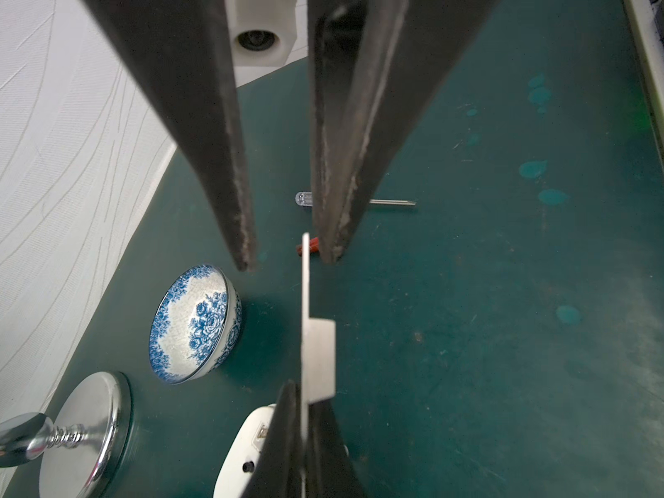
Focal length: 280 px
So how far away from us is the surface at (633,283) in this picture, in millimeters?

approx. 191 millimeters

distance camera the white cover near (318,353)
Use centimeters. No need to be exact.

approx. 8 centimeters

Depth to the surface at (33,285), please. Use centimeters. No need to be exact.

approx. 42 centimeters

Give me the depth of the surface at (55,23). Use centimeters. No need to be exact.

approx. 44 centimeters

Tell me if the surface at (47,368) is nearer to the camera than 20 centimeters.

no

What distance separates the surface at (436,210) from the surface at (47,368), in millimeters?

approx. 642 millimeters

